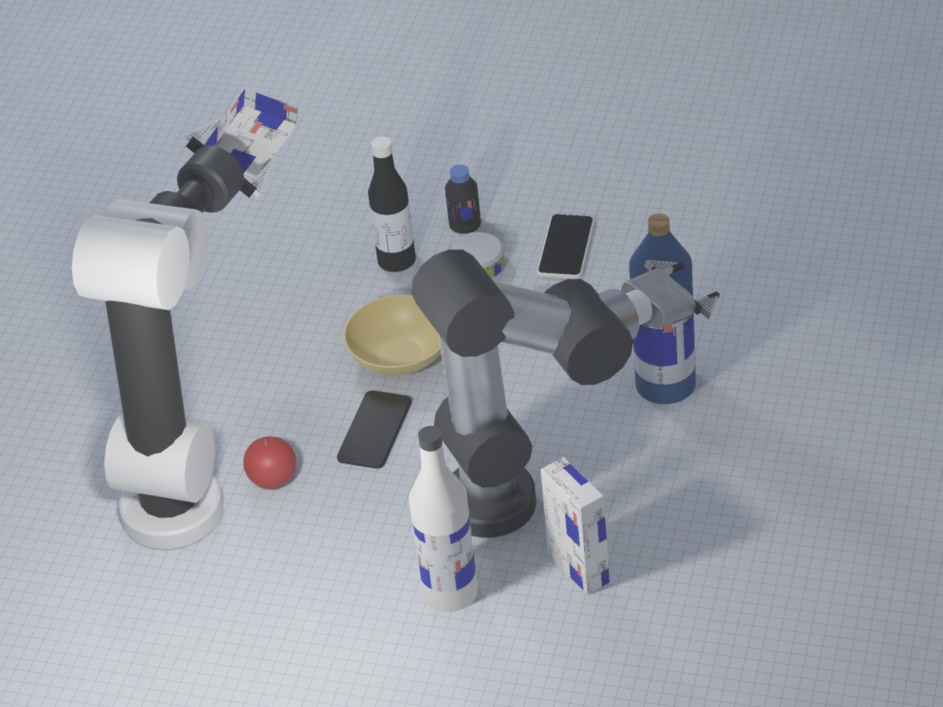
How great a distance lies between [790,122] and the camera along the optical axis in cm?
427.2

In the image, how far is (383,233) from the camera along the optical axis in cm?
403.3

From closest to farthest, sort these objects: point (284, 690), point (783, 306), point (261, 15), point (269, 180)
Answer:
point (284, 690), point (783, 306), point (269, 180), point (261, 15)

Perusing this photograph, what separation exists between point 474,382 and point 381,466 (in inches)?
13.28

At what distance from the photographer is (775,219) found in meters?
4.10

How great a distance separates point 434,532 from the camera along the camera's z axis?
11.349 ft

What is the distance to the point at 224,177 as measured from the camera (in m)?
3.70

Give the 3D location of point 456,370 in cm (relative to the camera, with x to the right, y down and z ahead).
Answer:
(-1.9, 2.2, 347.6)

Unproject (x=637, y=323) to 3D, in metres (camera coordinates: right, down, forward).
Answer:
(0.220, -0.040, 3.500)

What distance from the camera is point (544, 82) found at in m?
4.40

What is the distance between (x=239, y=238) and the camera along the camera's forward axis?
13.688 feet

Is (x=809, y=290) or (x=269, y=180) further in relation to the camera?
(x=269, y=180)

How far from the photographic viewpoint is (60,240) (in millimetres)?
4204

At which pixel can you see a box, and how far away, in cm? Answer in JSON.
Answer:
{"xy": [575, 525], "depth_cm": 349.1}

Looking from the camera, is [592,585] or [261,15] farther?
[261,15]

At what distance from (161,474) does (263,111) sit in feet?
1.76

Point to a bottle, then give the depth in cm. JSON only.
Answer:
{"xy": [462, 201], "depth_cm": 409.1}

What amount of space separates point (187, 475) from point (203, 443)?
0.06 metres

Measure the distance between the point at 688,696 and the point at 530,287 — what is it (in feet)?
2.75
